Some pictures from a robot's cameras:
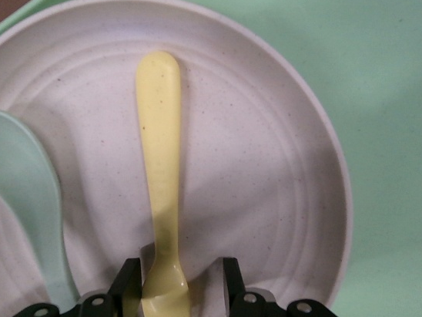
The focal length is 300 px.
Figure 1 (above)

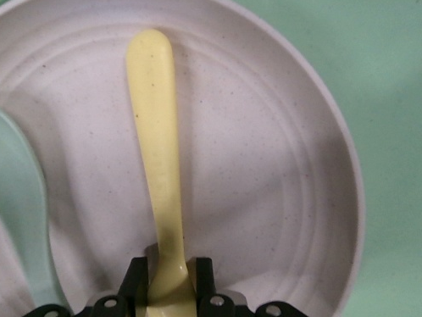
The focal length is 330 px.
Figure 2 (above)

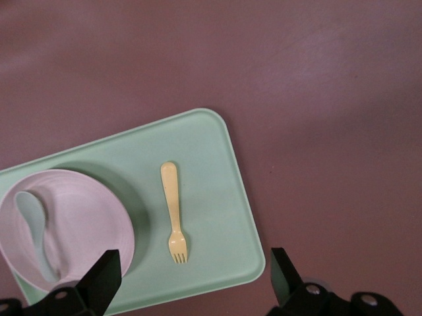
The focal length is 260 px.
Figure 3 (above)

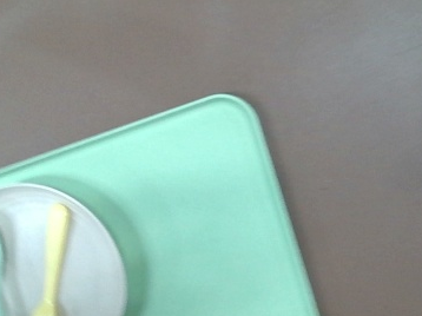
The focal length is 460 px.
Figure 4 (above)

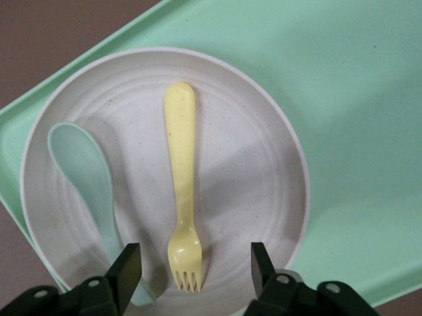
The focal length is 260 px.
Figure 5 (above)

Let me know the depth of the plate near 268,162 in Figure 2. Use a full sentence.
The plate near 268,162 in Figure 2 lies at roughly 0.152 m from the camera.
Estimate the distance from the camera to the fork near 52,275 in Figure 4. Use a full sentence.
The camera depth at the fork near 52,275 in Figure 4 is 0.458 m.
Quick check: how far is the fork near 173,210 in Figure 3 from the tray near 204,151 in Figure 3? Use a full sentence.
As the crow flies, the fork near 173,210 in Figure 3 to the tray near 204,151 in Figure 3 is 0.098 m.
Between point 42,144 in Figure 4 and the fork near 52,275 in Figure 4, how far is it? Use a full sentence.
As the crow flies, the fork near 52,275 in Figure 4 to point 42,144 in Figure 4 is 0.133 m.
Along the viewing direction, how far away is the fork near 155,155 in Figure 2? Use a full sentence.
The distance from the camera to the fork near 155,155 in Figure 2 is 0.141 m.
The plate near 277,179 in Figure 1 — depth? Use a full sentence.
The camera depth at the plate near 277,179 in Figure 1 is 0.150 m.
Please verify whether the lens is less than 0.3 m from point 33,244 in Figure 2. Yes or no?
yes
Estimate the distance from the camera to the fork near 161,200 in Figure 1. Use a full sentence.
The fork near 161,200 in Figure 1 has a depth from the camera of 0.146 m.
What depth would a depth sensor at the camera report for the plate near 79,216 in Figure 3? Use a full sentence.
The distance from the camera to the plate near 79,216 in Figure 3 comes out to 0.373 m.
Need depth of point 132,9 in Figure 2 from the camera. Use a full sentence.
The depth of point 132,9 in Figure 2 is 0.132 m.
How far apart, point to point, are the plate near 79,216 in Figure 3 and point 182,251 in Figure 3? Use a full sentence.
In the real scene, the plate near 79,216 in Figure 3 and point 182,251 in Figure 3 are separated by 0.161 m, point to point.
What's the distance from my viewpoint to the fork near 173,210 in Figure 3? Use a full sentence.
The estimated depth of the fork near 173,210 in Figure 3 from the camera is 0.369 m.
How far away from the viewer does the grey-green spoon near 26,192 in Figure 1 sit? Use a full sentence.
The distance from the camera to the grey-green spoon near 26,192 in Figure 1 is 0.145 m.
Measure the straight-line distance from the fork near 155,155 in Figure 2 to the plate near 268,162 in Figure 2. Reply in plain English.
Straight-line distance, the fork near 155,155 in Figure 2 to the plate near 268,162 in Figure 2: 0.051 m.
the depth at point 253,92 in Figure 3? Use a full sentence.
Point 253,92 in Figure 3 appears at a camera distance of 0.336 m.
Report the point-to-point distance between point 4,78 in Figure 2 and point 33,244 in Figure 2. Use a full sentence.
The distance from point 4,78 in Figure 2 to point 33,244 in Figure 2 is 0.077 m.
